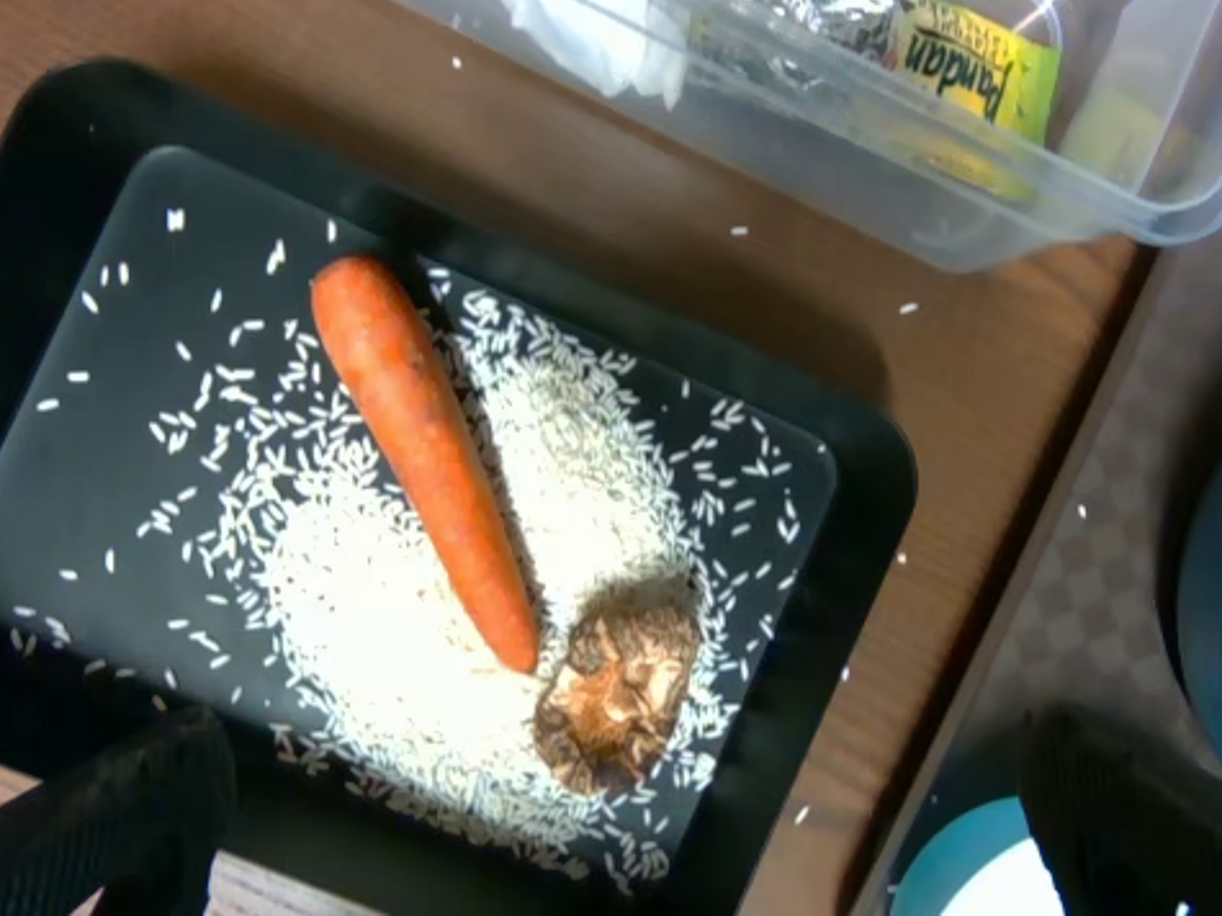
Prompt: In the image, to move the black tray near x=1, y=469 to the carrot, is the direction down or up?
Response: up

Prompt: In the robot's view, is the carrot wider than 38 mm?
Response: no

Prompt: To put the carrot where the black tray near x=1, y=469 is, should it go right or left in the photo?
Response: left

